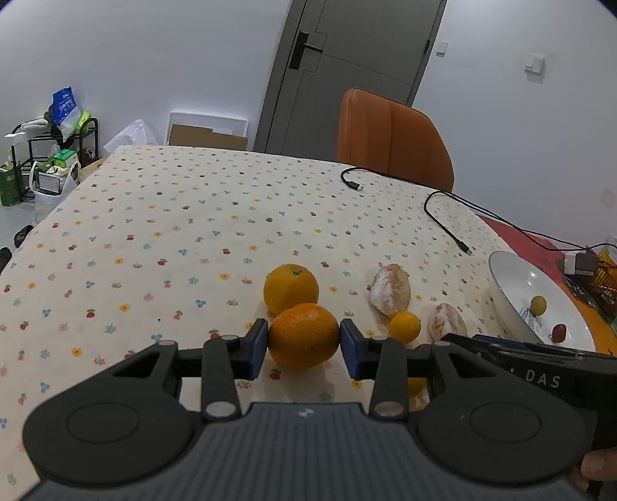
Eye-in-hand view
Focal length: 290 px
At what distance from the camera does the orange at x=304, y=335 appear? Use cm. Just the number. 14
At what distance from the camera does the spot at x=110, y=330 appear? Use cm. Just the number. 15
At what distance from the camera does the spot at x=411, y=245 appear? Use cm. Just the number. 34
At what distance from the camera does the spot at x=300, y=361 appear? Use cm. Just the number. 14
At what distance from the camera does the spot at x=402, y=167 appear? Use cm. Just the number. 74
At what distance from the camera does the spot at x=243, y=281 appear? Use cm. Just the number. 22
